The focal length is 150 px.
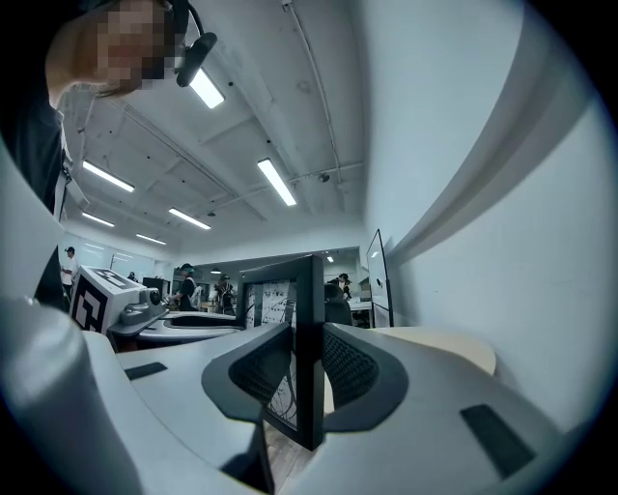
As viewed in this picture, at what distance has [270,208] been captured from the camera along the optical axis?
4.29 metres

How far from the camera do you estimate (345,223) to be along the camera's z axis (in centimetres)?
406.5

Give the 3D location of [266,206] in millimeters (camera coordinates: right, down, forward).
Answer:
(-1145, -1318, 4160)

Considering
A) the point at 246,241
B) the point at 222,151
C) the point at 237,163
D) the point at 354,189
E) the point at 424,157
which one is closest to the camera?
the point at 424,157

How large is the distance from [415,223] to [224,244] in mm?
5654

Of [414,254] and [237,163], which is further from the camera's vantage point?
[237,163]

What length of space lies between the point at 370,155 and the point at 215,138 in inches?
101.48

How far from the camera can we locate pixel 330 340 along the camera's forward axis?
8.7 centimetres

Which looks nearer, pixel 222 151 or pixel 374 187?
pixel 374 187

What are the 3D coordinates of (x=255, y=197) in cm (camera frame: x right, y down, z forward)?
(-135.1, -143.0, 368.9)

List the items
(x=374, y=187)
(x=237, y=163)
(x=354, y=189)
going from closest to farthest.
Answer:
(x=374, y=187) → (x=237, y=163) → (x=354, y=189)

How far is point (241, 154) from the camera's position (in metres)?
2.35

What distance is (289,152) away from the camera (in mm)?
2289

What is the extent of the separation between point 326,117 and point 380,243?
5.617 feet

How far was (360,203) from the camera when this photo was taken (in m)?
3.61

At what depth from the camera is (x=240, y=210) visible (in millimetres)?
4338

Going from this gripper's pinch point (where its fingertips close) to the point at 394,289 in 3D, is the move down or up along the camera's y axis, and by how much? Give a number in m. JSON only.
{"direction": "down", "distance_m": 0.578}

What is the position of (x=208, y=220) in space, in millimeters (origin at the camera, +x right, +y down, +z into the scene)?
(-3626, -1105, 4776)

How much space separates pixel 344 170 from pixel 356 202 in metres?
1.25

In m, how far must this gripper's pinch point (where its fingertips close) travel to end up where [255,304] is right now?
0.04

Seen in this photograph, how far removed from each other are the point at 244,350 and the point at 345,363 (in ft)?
0.19

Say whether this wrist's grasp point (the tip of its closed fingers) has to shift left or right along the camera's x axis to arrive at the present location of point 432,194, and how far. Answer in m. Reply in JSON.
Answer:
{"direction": "right", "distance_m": 0.725}

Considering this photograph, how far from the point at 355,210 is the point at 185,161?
444.0 cm

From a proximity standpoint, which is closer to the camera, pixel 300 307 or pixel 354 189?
pixel 300 307

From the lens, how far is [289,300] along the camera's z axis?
0.354ft

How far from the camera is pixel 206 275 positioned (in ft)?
19.58

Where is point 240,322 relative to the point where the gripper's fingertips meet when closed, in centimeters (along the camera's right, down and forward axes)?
(-6.0, 2.2, 2.8)
